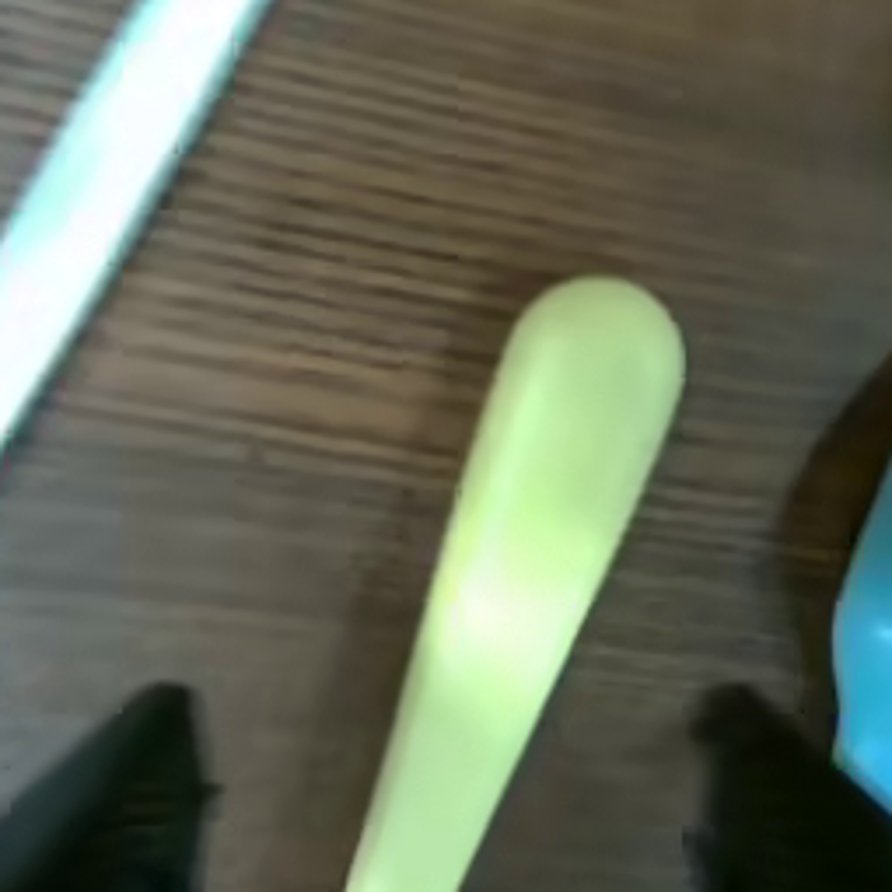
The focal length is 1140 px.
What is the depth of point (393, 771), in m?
0.143
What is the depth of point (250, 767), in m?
0.144
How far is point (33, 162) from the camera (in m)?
0.128
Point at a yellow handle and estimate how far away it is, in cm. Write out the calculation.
Pixel: (526, 512)
Edges: (423, 603), (567, 657)
Apparent size = sqrt((567 - 423)**2 + (657 - 603)**2) = 154 px
Real size ~ 2.0 cm
Depth = focal length * real size / apparent size = 1140 * 2.0 / 154 = 14.8 cm
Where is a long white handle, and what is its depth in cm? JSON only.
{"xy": [5, 372], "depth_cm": 13.0}
